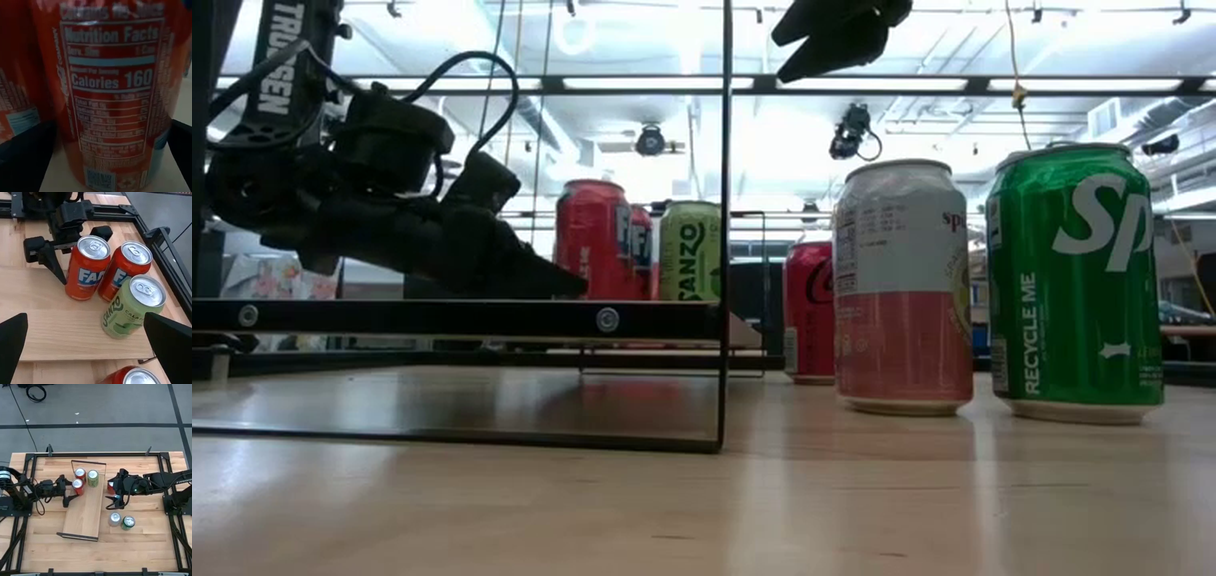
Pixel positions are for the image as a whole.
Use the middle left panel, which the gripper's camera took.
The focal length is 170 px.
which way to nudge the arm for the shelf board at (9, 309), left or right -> left
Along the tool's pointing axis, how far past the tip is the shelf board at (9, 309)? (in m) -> 0.193 meters
